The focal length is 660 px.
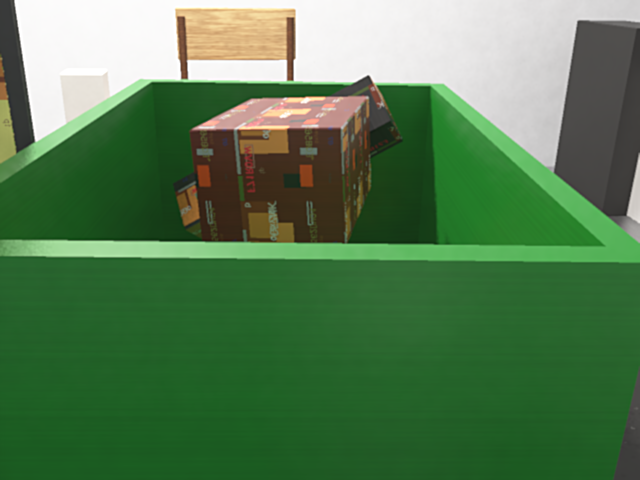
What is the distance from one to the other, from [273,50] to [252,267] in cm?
226.2

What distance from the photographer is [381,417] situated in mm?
234

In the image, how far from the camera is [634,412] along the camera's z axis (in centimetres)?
41.8

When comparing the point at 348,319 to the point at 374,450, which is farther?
the point at 374,450

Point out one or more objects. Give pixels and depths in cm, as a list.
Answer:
- box (283, 170): 35.3 cm

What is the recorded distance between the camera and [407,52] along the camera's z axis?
3259mm

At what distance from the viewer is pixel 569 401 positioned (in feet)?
0.763

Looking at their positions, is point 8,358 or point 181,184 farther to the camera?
point 181,184

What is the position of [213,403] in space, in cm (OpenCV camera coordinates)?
(-3.7, 5.8, 23.1)

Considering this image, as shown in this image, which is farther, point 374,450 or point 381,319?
point 374,450

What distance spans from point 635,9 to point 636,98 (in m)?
0.981

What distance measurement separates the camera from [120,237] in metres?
0.461

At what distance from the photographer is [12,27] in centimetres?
34.6

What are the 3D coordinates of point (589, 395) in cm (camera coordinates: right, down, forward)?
(9.5, 5.5, 23.2)

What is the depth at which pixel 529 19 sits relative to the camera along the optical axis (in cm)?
330.6

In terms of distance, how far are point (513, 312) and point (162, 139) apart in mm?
417

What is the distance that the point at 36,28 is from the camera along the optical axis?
2.926 metres

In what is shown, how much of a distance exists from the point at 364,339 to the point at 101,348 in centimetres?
8.9
